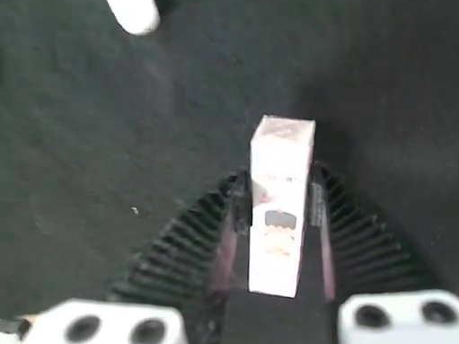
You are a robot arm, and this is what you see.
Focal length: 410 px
(1) What distance is the small white eraser near 282,142 from the camera at? Roughly is fine.
Solution: 0.11m
(2) Does the small white eraser near 282,142 stretch wider than 0.04m?
Solution: no
